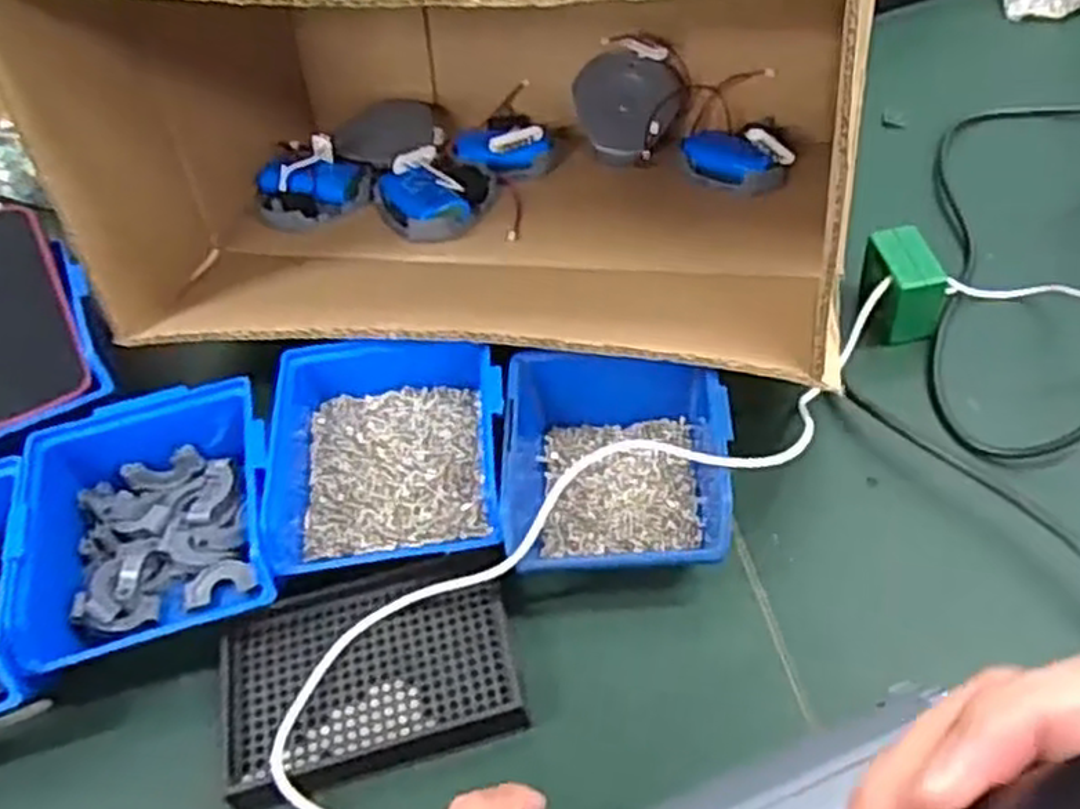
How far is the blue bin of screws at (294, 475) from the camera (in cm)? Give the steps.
Opposite edges: (266, 462), (496, 462)
Physical size ≈ 12.5 cm
Size in the image = 496 - 266 = 230 px
Focal length ≈ 970 px
Depth = focal length × physical size / size in the image = 970 × 12.5 / 230 = 52.7 cm
